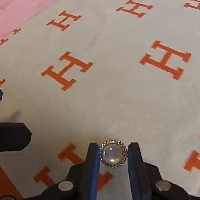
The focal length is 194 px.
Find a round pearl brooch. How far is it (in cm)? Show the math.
Location: (113, 154)
Edges: (114, 139), (114, 168)
Size in pixels = 168 − 139 = 29 px
Physical size ≈ 2.0 cm
Depth = focal length × physical size ÷ size in pixels = 194 × 2.0 ÷ 29 = 13.4 cm
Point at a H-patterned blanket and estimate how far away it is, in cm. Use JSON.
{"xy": [144, 101], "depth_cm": 16.9}
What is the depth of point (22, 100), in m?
0.191
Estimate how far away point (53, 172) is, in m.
0.141
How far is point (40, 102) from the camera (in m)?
0.186
